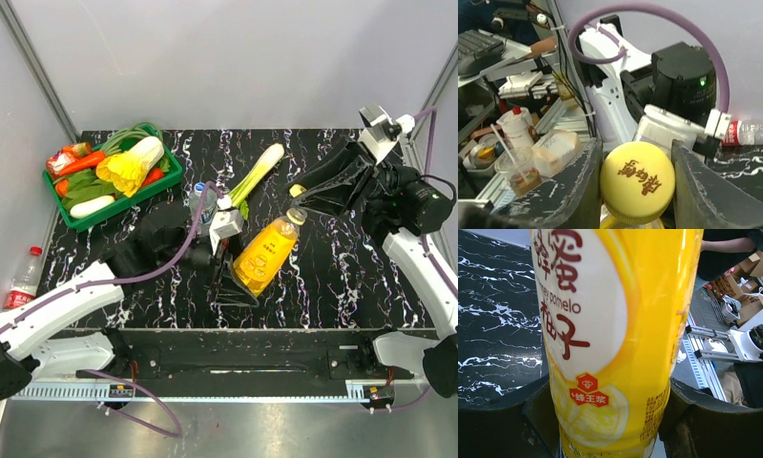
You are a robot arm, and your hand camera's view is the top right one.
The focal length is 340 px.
Give me the range from the camera to the desk at (518,52).
Answer:
Around 31.3 inches.
Depth of the spot at (593,207) from the viewer?
Answer:
Around 4.4 inches.
distance camera the spot at (686,93)
Answer:
Around 11.8 inches.
does the camera sit more than 20 inches from the spot at (550,3)
(yes/no)
Answer:
Yes.
The spot at (611,19) or the spot at (739,110), which one's closer?
Answer:
The spot at (611,19).
Please determine how far apart the spot at (517,82) and the desk at (518,52) are.
Answer:
Around 32.3 inches.
In this picture, how far from the camera is the spot at (612,67)?
Answer:
Around 18.8 inches.
The spot at (517,82) closer than 30 inches to the lens? (yes/no)
Answer:
No.
